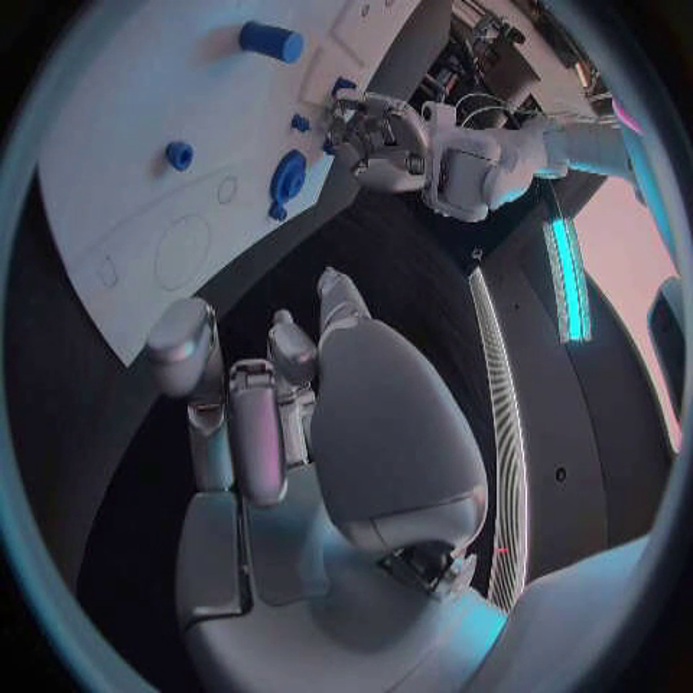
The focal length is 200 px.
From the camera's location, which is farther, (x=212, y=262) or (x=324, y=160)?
(x=324, y=160)

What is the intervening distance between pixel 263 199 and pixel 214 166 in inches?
4.00

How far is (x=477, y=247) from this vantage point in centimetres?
208.7

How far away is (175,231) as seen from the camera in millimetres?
114

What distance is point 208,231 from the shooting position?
0.154 meters

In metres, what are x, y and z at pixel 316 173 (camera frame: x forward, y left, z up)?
(0.295, 0.044, 0.247)

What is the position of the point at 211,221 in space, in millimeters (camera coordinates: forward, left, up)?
(149, 126, 97)

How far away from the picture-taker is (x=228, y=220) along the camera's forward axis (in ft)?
0.567

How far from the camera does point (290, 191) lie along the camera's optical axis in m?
0.220

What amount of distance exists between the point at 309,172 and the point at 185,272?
0.755 feet

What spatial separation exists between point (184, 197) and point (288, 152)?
0.142 meters

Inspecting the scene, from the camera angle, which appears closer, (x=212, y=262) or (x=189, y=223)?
(x=189, y=223)

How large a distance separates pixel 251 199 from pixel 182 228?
0.311ft

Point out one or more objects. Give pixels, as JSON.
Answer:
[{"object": "board", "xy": [130, 160]}]

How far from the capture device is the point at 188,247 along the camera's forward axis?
13.8cm

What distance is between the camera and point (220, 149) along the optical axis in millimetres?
105

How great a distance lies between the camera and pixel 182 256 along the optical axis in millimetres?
136
